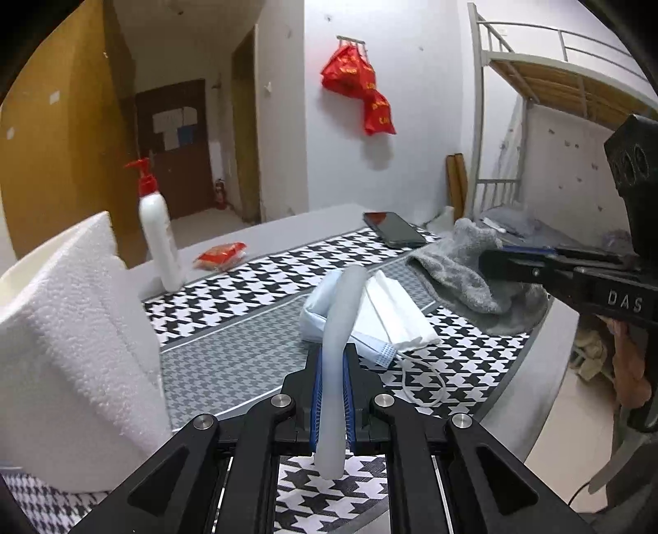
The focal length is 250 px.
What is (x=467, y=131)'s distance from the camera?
176.1cm

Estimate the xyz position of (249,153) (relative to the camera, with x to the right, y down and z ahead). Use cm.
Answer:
(-87.9, -142.3, 235.0)

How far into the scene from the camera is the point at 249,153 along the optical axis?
2350 millimetres

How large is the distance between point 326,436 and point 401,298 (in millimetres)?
221

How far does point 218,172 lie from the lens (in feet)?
10.52

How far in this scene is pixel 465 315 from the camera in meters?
0.14

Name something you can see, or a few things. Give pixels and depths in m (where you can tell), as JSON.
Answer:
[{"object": "pale translucent soft strip", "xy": [339, 329], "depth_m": 0.115}, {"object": "white pump bottle", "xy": [158, 234], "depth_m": 0.278}, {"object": "dark phone", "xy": [395, 230], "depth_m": 0.462}, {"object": "white foam box", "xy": [70, 329]}, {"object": "houndstooth tablecloth", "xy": [230, 295], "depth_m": 0.321}, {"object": "small red packet", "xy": [221, 254], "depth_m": 0.371}]

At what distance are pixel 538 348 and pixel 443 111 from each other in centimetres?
214.8

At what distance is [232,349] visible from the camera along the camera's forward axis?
0.24 m

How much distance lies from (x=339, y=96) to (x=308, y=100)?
0.20 meters

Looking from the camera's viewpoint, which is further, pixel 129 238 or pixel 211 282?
pixel 129 238

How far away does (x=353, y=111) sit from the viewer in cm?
123.1

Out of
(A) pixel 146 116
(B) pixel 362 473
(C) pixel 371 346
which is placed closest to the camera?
(B) pixel 362 473

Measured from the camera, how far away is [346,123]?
1.25 m

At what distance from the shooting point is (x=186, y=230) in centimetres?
271.6

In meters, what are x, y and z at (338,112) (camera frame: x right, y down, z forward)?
(0.041, -0.984, 1.191)

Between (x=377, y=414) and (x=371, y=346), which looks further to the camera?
(x=371, y=346)

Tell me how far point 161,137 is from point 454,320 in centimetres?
390.8
